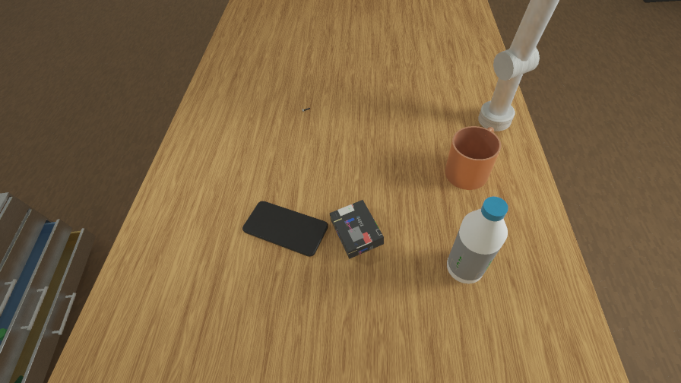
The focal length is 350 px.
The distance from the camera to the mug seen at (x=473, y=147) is 70.5 cm.
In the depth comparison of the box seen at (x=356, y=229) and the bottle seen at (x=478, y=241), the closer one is the bottle.
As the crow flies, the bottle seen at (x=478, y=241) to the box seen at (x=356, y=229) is 22.2 cm.
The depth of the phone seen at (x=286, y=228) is 66.7 cm.
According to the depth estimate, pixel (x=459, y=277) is 57.5 cm from the camera.
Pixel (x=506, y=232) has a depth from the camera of 47.7 cm.
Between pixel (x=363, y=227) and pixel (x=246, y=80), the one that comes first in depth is pixel (x=363, y=227).
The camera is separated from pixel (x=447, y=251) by 61.9 cm.
